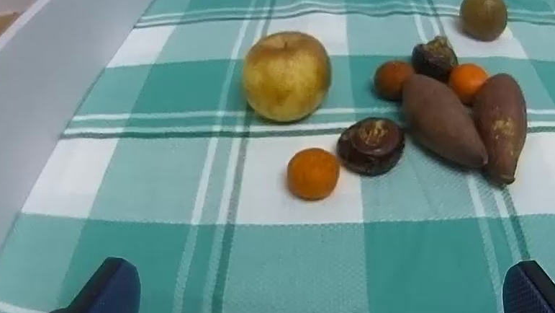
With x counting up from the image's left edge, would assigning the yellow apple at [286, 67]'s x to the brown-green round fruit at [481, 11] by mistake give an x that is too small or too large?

too small

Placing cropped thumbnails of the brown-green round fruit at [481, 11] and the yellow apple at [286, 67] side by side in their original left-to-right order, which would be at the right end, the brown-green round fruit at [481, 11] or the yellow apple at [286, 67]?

the brown-green round fruit

